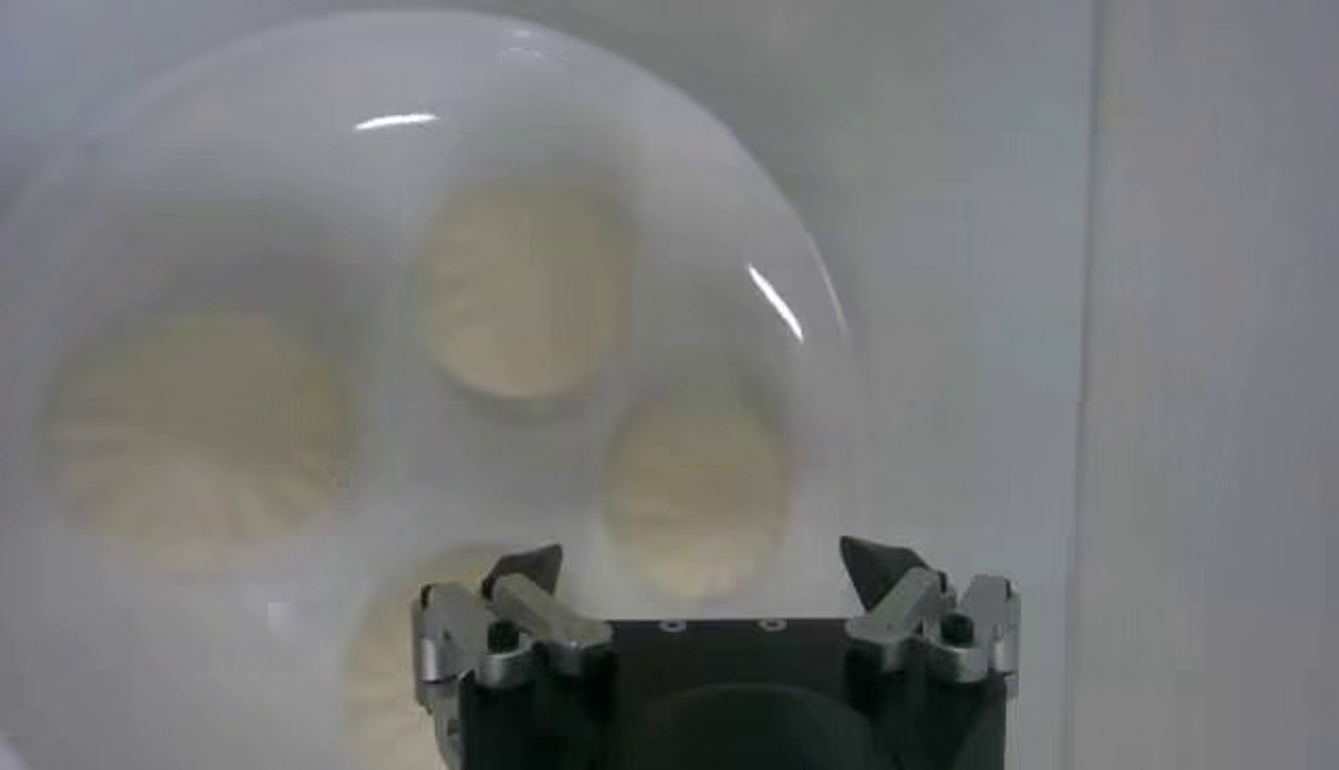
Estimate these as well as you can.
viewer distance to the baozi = 26.8 centimeters
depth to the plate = 30.2 centimeters
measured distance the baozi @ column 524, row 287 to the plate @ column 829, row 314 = 13.1 centimeters
